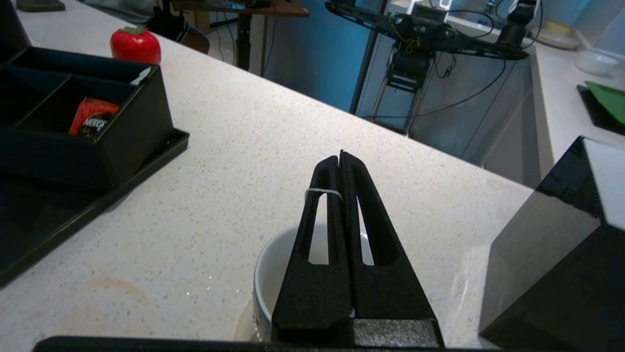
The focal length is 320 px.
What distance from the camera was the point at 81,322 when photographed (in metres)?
0.228

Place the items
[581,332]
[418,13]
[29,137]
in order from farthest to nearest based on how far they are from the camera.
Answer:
[418,13], [29,137], [581,332]

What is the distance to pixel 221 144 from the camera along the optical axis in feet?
1.360

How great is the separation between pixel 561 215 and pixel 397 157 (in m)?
0.240

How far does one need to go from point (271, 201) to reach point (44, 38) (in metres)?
0.579

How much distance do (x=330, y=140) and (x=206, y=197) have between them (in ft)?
0.650

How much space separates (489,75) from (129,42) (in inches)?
51.11

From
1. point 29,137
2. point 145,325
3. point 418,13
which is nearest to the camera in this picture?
point 145,325

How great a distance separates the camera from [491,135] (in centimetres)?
127.9

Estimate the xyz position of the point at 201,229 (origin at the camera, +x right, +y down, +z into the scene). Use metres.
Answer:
(-0.107, 0.051, 0.306)

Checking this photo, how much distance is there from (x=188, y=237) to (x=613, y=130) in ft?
2.650

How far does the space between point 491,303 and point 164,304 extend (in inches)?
10.52

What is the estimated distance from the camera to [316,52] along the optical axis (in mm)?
1654

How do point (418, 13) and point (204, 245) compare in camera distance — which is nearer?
point (204, 245)

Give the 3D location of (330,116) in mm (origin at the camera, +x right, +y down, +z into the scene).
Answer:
(30, -98, 508)

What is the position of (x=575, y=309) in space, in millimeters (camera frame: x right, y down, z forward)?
(166, 83, 193)

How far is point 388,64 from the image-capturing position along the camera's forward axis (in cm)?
121.9

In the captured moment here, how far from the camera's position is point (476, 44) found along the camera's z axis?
3.655 ft

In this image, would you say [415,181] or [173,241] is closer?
[173,241]

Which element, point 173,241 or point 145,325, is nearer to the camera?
point 145,325

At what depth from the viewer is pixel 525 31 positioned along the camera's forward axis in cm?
109.6

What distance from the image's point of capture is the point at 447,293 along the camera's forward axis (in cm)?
28.6

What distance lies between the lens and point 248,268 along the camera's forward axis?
0.917 feet
